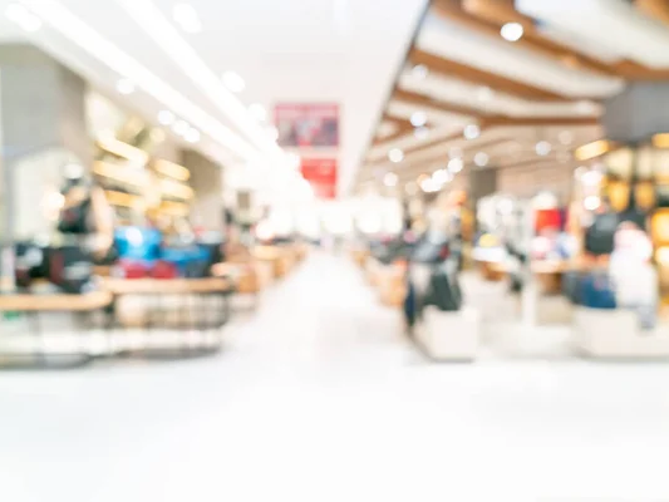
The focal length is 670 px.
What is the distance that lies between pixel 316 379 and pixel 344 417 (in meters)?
1.15

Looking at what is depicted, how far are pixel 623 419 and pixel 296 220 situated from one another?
3236 centimetres

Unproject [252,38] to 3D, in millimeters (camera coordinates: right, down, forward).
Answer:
(-844, -2201, 6891)

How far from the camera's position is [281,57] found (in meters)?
7.61

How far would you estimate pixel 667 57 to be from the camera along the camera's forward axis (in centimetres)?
818

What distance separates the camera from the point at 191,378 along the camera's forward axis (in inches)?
227

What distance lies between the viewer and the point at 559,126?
13.7 m

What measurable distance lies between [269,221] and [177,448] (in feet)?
50.6

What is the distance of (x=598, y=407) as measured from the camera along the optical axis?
4862 millimetres

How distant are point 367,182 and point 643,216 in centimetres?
2549

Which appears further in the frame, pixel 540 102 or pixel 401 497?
pixel 540 102

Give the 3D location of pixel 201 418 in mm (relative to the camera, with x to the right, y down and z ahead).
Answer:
(-913, 1150, 4571)

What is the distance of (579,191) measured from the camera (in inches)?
553

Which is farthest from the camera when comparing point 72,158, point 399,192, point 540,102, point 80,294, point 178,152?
point 399,192

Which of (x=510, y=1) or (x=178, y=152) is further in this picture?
(x=178, y=152)

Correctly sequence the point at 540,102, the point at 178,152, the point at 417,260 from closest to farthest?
the point at 417,260, the point at 540,102, the point at 178,152

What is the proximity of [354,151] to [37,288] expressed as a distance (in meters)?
10.8

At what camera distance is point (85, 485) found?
343 centimetres

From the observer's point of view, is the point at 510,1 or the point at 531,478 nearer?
the point at 531,478

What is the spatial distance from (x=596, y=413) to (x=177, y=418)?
2.93 metres

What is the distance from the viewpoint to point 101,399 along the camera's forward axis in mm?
5092

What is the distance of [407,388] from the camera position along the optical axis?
540cm

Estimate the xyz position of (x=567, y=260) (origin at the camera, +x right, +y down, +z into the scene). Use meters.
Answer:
(3.80, 0.15, 10.84)
